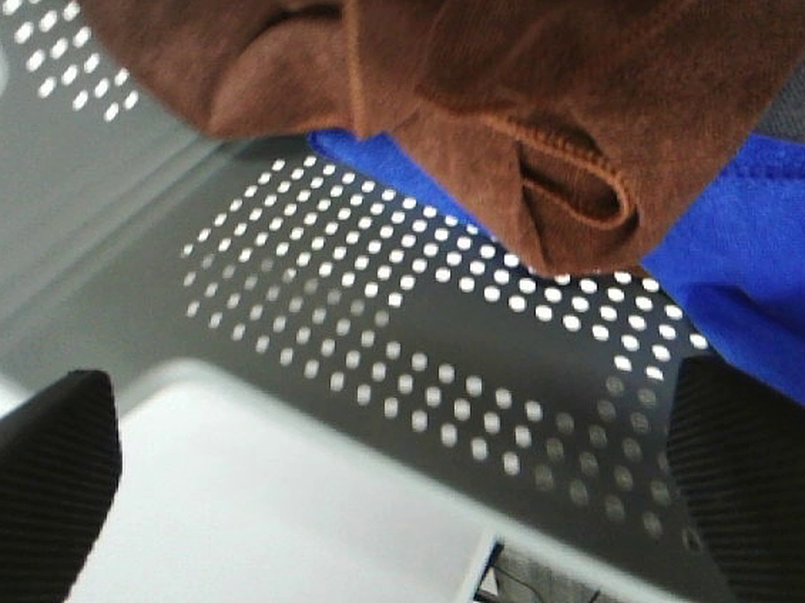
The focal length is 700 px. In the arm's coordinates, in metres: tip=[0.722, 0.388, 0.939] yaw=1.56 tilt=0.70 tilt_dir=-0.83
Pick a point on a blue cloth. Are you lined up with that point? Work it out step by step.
Blue cloth: pixel (778, 274)
Where the gripper would land, going straight down: (618, 82)
Error right in the picture ≈ 0.062 m
Error up in the picture ≈ -0.060 m
Picture right, in the arm's axes = (cos(yaw), sin(yaw)) = (cos(1.56), sin(1.56)) = (0.011, 1.000)
Picture up, in the arm's axes = (-sin(yaw), cos(yaw)) = (-1.000, 0.011)
Move = error right * picture right + error up * picture up = 0.062 * (0.011, 1.000) + (-0.060) * (-1.000, 0.011) = (0.061, 0.061) m
Target = tip + move = (0.722, 0.388) + (0.061, 0.061) = (0.783, 0.449) m
Length of the move = sqrt(0.061^2 + 0.061^2) = 0.086 m
Lined up (within 0.02 m)? 0.086 >= 0.02, so no
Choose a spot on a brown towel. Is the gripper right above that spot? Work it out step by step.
Brown towel: pixel (507, 46)
Where the gripper would land, going straight down: (618, 82)
Error right in the picture ≈ -0.025 m
Error up in the picture ≈ 0.013 m
Picture right, in the arm's axes = (cos(yaw), sin(yaw)) = (cos(1.56), sin(1.56)) = (0.011, 1.000)
Picture up, in the arm's axes = (-sin(yaw), cos(yaw)) = (-1.000, 0.011)
Move = error right * picture right + error up * picture up = -0.025 * (0.011, 1.000) + 0.013 * (-1.000, 0.011) = (-0.013, -0.025) m
Target = tip + move = (0.722, 0.388) + (-0.013, -0.025) = (0.709, 0.363) m
Length of the move = sqrt((-0.013)^2 + (-0.025)^2) = 0.028 m
Lined up (within 0.02 m)? 0.028 >= 0.02, so no
